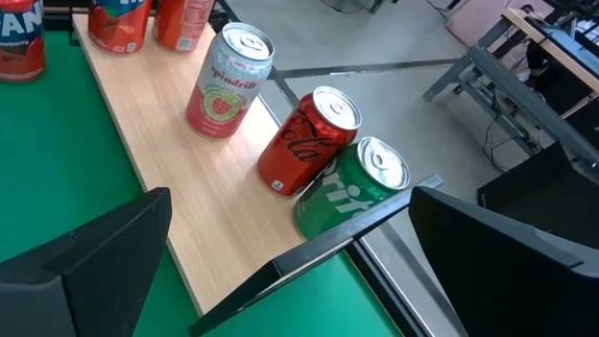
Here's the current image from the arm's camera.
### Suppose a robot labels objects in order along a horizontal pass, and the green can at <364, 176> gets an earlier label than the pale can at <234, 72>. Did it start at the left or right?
right

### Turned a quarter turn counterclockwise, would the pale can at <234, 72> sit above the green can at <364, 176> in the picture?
no

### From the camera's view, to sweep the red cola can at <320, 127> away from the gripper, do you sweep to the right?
yes

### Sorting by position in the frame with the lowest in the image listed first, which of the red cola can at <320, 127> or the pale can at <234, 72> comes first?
the red cola can

